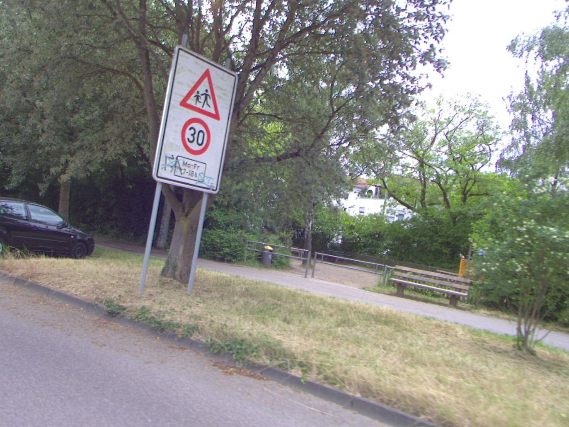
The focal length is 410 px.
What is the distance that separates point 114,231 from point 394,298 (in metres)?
13.6

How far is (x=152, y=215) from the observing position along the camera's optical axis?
772 inches

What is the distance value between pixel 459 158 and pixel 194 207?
26803 millimetres

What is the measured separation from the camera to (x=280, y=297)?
8.28 m

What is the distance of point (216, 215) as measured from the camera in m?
16.8

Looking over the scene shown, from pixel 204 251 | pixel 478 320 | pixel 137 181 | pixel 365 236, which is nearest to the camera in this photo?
pixel 478 320

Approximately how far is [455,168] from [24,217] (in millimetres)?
25693

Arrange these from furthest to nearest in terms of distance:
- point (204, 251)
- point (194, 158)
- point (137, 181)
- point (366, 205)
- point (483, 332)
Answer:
point (366, 205)
point (137, 181)
point (204, 251)
point (483, 332)
point (194, 158)

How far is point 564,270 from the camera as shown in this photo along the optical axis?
679 centimetres

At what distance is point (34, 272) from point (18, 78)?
3427 mm

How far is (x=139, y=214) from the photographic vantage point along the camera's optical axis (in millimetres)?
19289

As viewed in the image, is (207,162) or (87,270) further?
(87,270)

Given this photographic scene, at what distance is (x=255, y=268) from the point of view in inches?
610

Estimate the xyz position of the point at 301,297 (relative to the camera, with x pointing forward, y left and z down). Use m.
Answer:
(8.99, -0.36, 1.76)

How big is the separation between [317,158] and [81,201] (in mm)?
17932

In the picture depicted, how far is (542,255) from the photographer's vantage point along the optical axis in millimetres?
6519

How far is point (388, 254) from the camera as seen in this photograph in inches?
1382

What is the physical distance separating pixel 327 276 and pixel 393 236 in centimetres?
1649

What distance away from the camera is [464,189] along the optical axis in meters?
27.6

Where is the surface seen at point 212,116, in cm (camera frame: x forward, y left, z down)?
(667, 119, -153)

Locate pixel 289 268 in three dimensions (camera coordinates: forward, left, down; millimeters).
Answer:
(19024, -199, 2451)

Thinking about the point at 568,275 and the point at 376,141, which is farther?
the point at 376,141

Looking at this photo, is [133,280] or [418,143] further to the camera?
[418,143]
